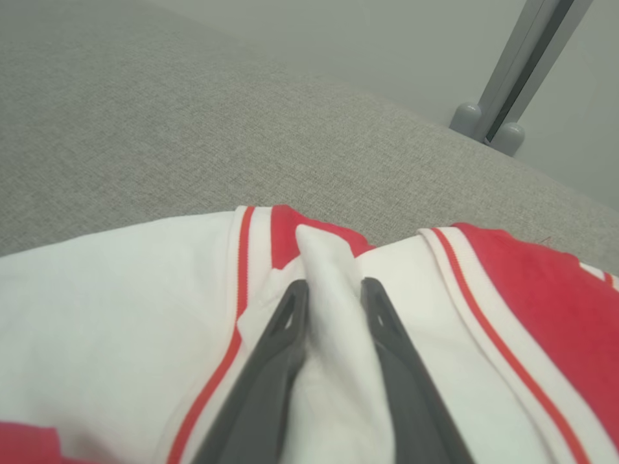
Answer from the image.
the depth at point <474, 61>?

The distance from the camera to point <474, 61> is 47 centimeters.

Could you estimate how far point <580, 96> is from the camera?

In this image, the depth of point <580, 96> is roughly 41 centimeters.

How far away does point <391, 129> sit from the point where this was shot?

The distance from the camera to point <391, 129> is 23 centimeters.

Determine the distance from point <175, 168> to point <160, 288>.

The distance separating point <175, 168> and point <160, 288> is roughly 8 centimeters.

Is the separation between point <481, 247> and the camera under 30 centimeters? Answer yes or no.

yes

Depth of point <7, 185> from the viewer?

The scene depth at point <7, 185> is 16 centimeters.

